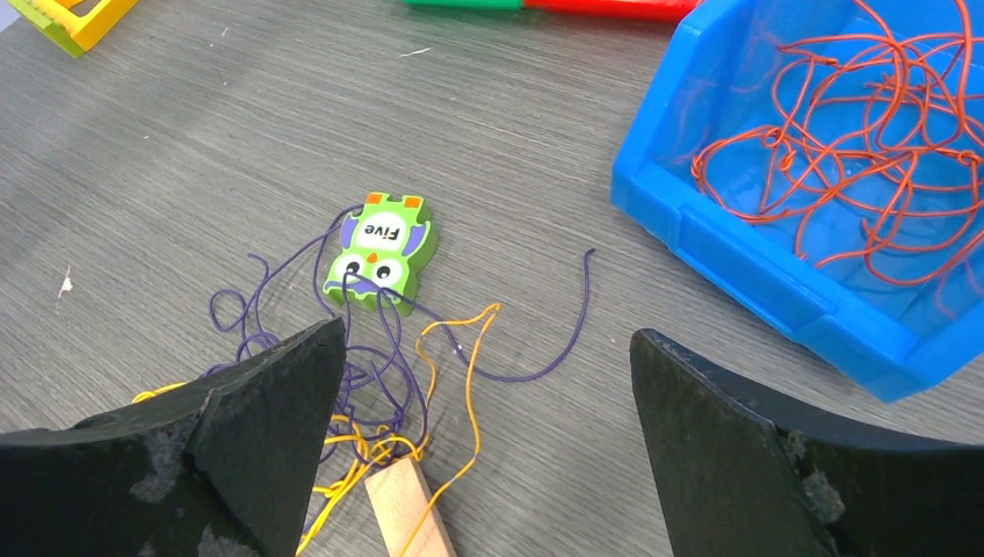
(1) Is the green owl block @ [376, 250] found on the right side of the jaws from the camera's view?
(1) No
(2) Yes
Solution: (1)
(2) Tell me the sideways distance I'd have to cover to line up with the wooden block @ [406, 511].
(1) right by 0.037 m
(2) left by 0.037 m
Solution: (2)
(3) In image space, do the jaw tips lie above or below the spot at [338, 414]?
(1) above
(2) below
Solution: (1)
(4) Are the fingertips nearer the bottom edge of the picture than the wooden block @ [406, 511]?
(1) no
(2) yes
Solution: (1)
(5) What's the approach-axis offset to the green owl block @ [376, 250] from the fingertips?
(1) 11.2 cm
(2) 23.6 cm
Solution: (1)
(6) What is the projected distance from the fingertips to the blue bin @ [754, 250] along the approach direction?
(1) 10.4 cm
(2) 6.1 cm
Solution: (2)
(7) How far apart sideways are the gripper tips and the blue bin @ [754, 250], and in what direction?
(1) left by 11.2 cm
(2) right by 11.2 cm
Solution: (2)
